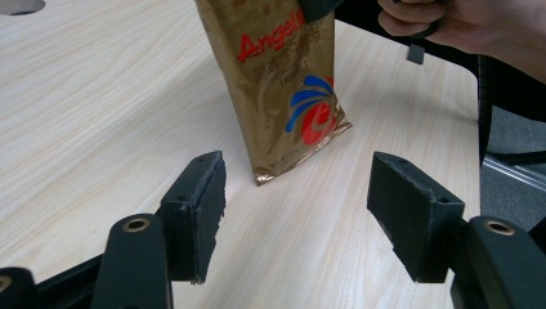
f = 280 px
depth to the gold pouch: 176 millimetres.
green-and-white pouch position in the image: Not visible.
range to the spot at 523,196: 1107 millimetres.
